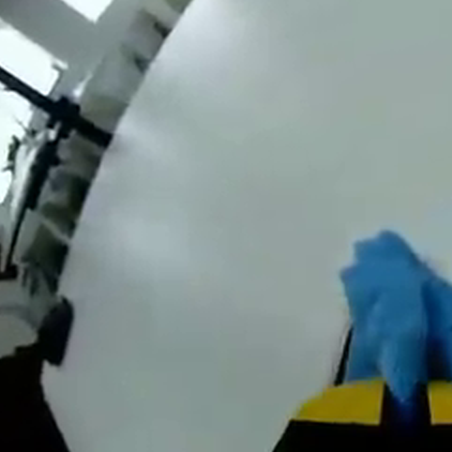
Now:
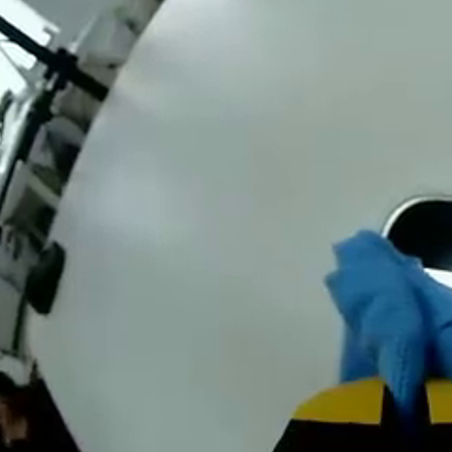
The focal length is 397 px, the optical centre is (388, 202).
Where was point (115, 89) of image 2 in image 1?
[120, 131]
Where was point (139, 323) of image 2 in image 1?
[147, 385]
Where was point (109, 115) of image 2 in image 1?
[116, 156]
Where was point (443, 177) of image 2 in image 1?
hidden
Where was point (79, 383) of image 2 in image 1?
[93, 435]
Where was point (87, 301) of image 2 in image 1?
[97, 355]
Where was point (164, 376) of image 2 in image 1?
[172, 438]
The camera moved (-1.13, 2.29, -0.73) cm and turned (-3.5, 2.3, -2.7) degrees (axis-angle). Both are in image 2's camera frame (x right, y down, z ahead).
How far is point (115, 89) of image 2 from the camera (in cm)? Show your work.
Same point in image 1: (120, 131)
Lens distortion: too large to triangulate
Depth ≈ 49.6 cm
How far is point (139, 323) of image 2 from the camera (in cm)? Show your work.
Same point in image 1: (147, 385)
Lens distortion: too large to triangulate
Depth ≈ 23.0 cm
